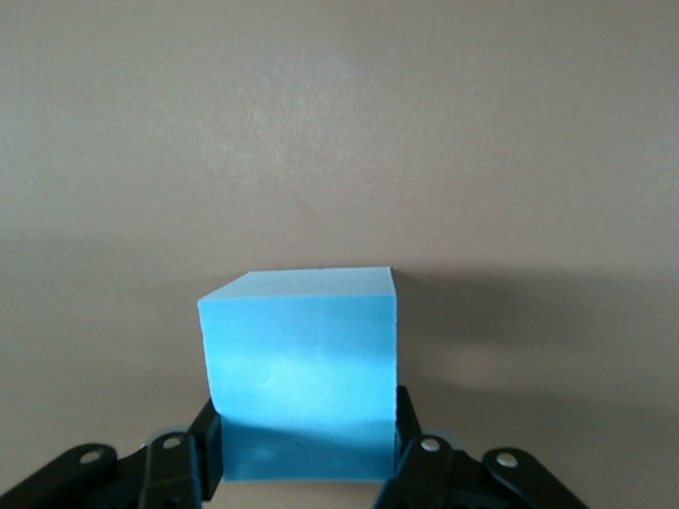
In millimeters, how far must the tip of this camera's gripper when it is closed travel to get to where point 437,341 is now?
59

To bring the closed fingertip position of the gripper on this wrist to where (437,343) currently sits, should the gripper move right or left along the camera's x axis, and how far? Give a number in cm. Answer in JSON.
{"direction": "right", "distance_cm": 5.3}

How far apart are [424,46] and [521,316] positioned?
121mm

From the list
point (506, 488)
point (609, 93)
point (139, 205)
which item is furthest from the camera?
point (139, 205)

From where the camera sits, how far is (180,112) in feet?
0.60

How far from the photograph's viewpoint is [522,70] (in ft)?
0.55

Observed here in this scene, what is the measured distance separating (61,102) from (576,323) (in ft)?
0.82

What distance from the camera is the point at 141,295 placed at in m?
0.19

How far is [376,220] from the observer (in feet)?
0.58

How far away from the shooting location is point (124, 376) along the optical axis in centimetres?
19.7

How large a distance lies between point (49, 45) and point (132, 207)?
82mm

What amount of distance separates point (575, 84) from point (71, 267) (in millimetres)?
238

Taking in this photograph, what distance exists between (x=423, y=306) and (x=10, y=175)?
0.20 m

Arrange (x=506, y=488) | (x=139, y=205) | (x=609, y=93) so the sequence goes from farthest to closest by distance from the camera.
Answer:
1. (x=139, y=205)
2. (x=609, y=93)
3. (x=506, y=488)

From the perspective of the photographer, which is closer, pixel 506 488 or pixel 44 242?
pixel 506 488

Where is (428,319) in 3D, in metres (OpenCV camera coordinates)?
(0.038, 0.028, 0.180)

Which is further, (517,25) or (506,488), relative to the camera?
(517,25)

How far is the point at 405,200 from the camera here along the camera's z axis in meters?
0.18

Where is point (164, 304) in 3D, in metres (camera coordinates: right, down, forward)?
(-0.083, 0.023, 0.192)

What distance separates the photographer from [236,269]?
7.34 inches

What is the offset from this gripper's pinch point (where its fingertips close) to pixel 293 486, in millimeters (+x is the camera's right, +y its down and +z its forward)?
(-12, 49, 29)

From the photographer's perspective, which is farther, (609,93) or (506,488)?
(609,93)

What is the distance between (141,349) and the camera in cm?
19.5

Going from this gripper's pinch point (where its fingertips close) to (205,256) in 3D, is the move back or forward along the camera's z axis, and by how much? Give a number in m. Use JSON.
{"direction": "forward", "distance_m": 0.023}

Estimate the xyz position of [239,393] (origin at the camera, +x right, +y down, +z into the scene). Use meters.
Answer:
(-0.032, 0.043, 0.128)

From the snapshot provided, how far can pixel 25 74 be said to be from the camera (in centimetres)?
18.8

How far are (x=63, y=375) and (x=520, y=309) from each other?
218 mm
